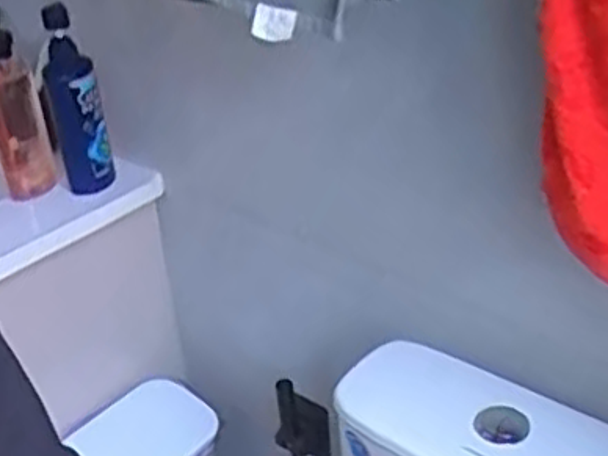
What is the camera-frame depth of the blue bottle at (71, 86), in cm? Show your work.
Edge pixels: (47, 4), (99, 191)
Actual size parallel to the image plane ≈ 24.8 cm
Size in the image = √((99 - 47)² + (191 - 4)²) = 194 px
Focal length ≈ 880 px
Distance = focal length · actual size / size in the image = 880 · 24.8 / 194 = 112.5 cm
